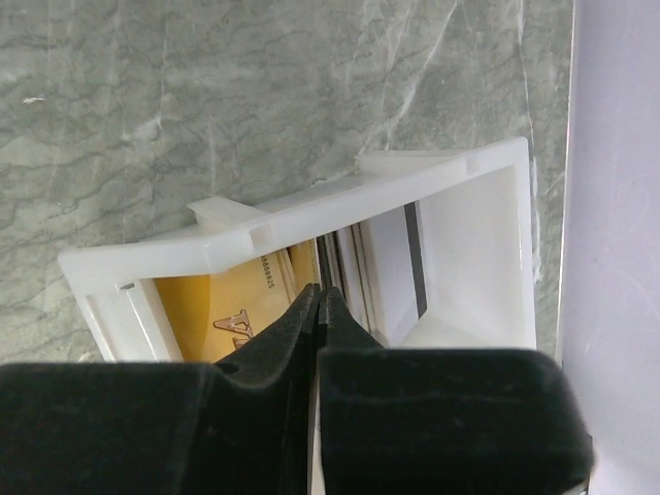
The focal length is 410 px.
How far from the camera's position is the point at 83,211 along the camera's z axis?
162mm

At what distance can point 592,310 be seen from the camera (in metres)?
0.392

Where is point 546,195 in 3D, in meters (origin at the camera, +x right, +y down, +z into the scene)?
(0.163, -0.038, 0.315)

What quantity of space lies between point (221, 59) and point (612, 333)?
40.9 cm

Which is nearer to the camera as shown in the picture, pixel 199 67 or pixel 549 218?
pixel 199 67

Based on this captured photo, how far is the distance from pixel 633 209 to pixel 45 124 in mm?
409

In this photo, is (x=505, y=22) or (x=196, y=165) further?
(x=505, y=22)

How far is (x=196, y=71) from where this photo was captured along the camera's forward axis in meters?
0.173

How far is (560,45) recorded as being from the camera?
0.290 metres

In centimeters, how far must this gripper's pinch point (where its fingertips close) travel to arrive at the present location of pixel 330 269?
4.9

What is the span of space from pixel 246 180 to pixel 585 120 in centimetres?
31.9

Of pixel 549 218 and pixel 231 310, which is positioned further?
pixel 549 218

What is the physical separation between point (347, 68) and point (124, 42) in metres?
0.103

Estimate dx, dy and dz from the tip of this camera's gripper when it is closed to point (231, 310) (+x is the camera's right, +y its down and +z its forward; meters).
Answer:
(-0.045, 0.013, 0.034)

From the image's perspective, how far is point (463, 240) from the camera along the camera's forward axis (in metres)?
0.213

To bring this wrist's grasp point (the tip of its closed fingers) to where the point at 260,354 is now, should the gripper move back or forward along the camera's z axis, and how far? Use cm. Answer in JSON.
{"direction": "back", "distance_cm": 6.3}

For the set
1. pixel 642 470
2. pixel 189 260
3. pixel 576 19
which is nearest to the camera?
pixel 189 260

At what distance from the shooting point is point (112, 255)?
0.398 ft

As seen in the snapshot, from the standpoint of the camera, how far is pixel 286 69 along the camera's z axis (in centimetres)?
19.3

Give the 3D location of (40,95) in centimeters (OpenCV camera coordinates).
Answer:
(-11.0, -5.5, 14.8)

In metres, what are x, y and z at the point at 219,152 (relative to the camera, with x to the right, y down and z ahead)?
(-0.054, -0.042, 0.185)

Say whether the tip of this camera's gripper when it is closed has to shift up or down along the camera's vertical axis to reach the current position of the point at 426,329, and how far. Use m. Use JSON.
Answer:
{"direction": "down", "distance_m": 0.034}

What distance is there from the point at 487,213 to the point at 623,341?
0.947ft

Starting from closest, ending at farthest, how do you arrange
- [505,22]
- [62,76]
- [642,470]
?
[62,76] → [505,22] → [642,470]

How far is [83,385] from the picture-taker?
0.033 meters

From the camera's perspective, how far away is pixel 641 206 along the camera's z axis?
13.19 inches

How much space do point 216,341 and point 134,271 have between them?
72 millimetres
